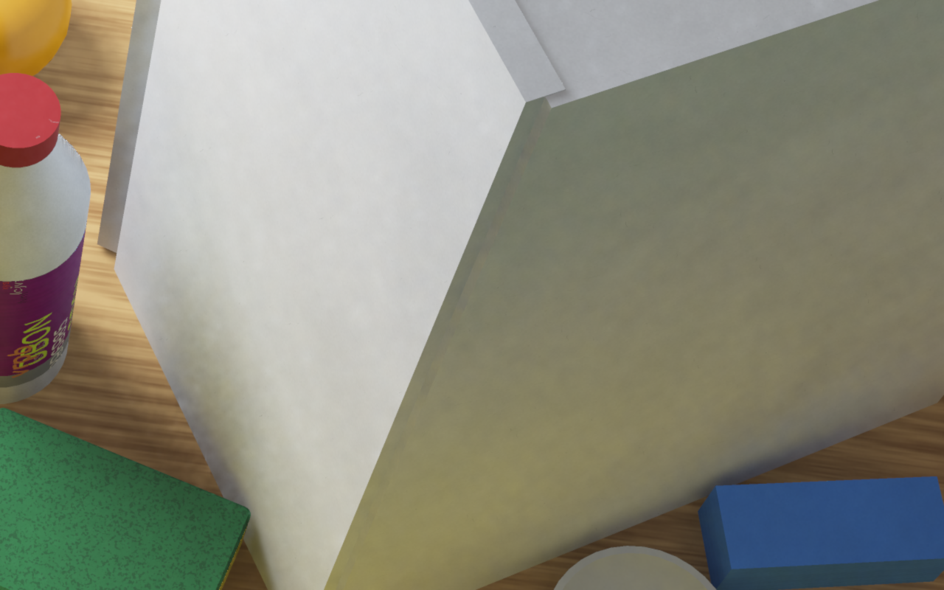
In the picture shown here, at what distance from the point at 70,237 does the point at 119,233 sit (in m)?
0.118

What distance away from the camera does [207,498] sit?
981 mm

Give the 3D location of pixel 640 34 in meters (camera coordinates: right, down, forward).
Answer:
(0.043, -0.067, 0.669)

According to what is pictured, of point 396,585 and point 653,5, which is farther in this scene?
point 396,585

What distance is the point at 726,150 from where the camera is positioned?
0.733m

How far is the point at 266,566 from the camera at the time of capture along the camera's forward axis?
3.255 ft

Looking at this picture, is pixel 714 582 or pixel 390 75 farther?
pixel 714 582

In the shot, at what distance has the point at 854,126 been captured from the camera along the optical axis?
76.5 centimetres

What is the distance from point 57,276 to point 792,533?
30.9 cm

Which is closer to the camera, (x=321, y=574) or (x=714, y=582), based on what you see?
(x=321, y=574)

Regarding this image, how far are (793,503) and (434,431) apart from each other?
25.4cm

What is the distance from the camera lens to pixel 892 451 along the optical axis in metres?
1.087

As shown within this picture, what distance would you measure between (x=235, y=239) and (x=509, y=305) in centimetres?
16.6

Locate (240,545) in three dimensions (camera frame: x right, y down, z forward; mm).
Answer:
(-89, 96, 995)

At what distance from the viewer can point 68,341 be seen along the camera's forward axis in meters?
1.020

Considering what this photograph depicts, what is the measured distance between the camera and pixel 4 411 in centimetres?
98.1

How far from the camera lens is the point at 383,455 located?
32.95 inches
